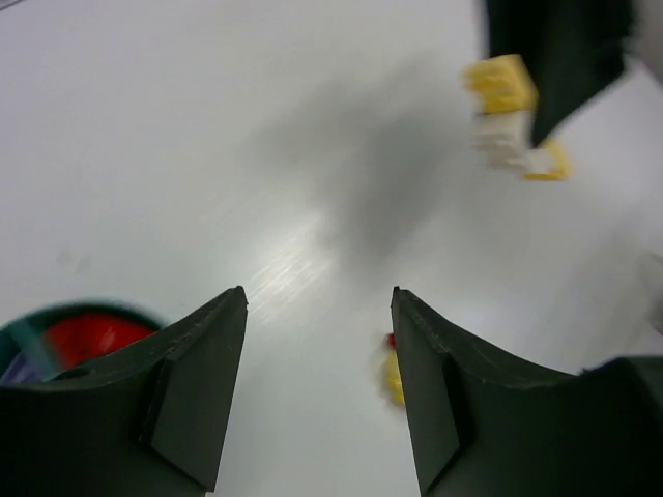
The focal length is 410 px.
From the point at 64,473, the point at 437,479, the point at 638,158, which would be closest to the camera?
the point at 64,473

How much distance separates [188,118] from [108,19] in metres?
0.127

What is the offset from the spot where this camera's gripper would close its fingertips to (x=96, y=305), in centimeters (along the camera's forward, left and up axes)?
(11.3, 14.9, -1.9)

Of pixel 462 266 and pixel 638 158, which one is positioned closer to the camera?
pixel 462 266

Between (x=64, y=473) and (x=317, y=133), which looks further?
(x=317, y=133)

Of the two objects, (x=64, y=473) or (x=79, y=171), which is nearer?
(x=64, y=473)

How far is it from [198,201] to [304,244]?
107 mm

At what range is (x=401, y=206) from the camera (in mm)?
439

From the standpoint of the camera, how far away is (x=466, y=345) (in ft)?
0.298

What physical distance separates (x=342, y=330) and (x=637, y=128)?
1.767 feet

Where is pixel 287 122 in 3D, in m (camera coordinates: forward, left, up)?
(0.425, 0.050, 0.132)

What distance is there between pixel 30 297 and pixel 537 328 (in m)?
0.490

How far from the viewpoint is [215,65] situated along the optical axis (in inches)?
16.43

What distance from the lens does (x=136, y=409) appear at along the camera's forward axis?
7.1cm

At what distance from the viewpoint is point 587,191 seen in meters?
0.525

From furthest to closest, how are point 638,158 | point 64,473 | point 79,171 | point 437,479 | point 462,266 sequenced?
1. point 638,158
2. point 462,266
3. point 79,171
4. point 437,479
5. point 64,473

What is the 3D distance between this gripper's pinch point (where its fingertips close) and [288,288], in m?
0.238

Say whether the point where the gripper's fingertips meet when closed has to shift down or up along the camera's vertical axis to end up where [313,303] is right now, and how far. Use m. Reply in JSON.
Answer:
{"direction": "down", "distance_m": 0.034}

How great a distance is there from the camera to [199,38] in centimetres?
41.9

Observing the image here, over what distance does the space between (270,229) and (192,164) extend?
97 millimetres

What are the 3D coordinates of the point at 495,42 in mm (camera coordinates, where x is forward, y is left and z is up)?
(265, -106, 136)

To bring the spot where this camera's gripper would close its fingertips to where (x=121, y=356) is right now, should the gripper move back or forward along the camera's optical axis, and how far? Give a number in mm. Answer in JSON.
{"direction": "back", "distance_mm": 63}

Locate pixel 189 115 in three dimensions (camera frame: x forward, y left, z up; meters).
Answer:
(0.396, 0.144, 0.131)

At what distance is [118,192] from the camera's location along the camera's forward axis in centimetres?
36.0

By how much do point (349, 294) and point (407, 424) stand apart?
134 mm

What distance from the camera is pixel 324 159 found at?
16.80 inches

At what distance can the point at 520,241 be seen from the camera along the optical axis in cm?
47.4
